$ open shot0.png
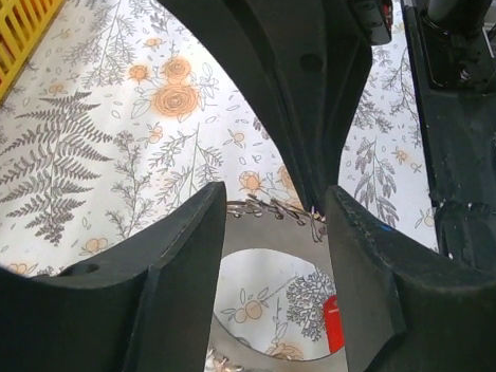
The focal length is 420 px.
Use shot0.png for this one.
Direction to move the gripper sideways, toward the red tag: right.
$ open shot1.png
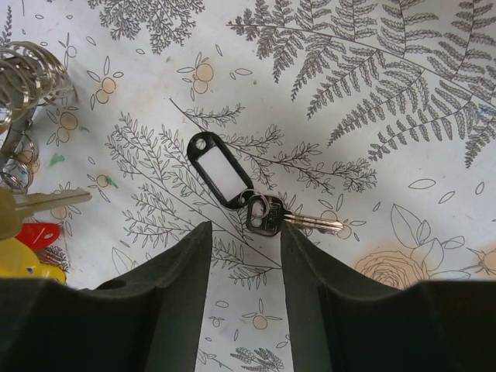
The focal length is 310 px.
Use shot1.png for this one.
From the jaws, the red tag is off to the left as seen in the photo.
